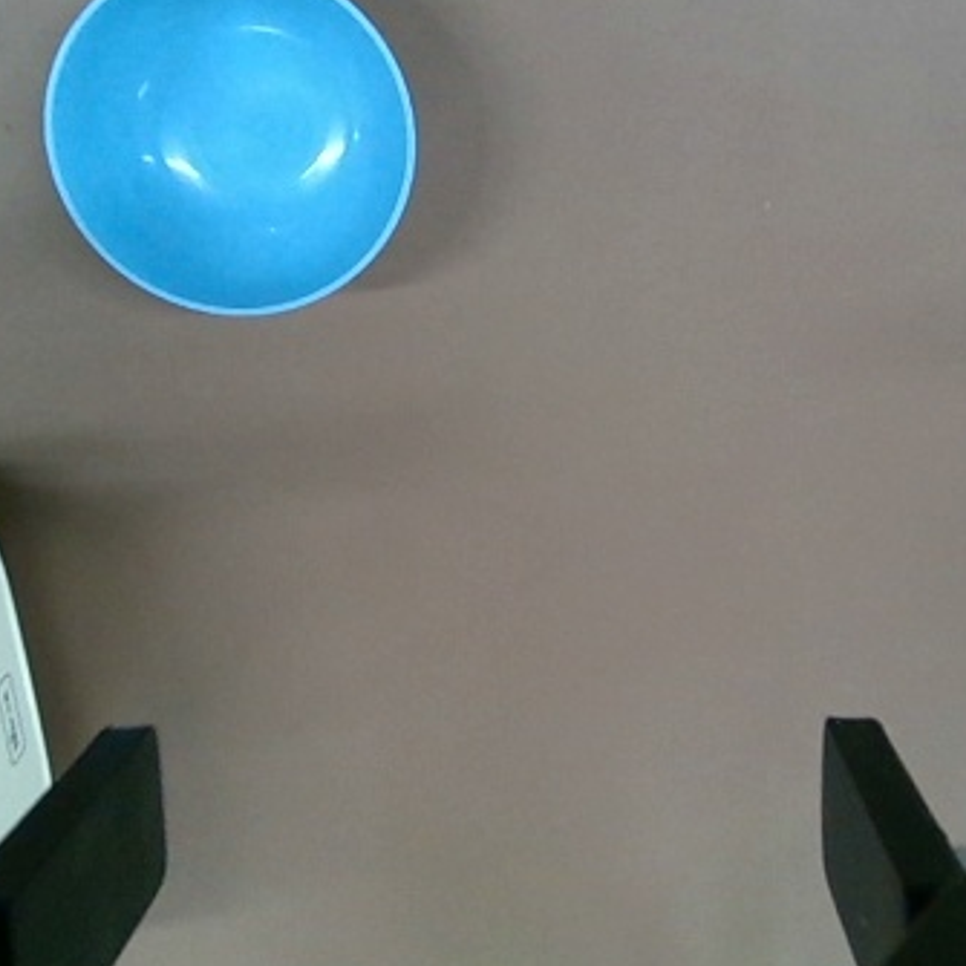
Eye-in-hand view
to reach the blue bowl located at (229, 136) do the jaws go right?
[A] Yes [B] No
B
What's the depth of the blue bowl in this frame?
[A] 455 mm [B] 254 mm [C] 142 mm [D] 79 mm
A
Homework: given the wrist camera view, must the robot's hand move up or down to point directly at the blue bowl?
[A] up [B] down
A
